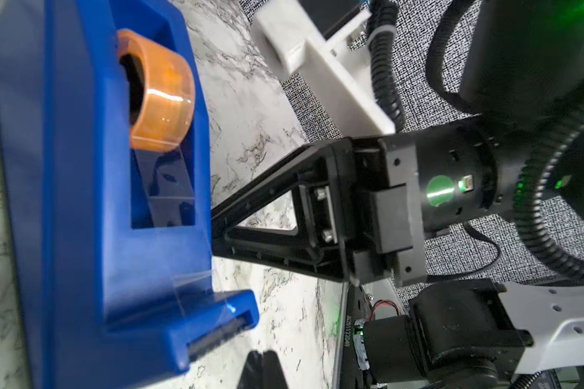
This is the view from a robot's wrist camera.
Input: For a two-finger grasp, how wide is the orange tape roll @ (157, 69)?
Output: 0.8 inches
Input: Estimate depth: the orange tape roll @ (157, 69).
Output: 3.3 inches
